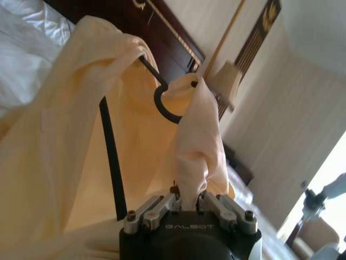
the spot at pixel column 208, row 79 further than 100 centimetres from cam
A) No B) Yes

B

For this image, determine the depth of the spot at pixel column 313, row 208.
A) 109 centimetres B) 345 centimetres C) 193 centimetres D) 614 centimetres

A

Please compute the straight-line distance between the spot at pixel column 208, row 79 and the spot at pixel column 313, row 208.
A) 89 centimetres B) 146 centimetres

B

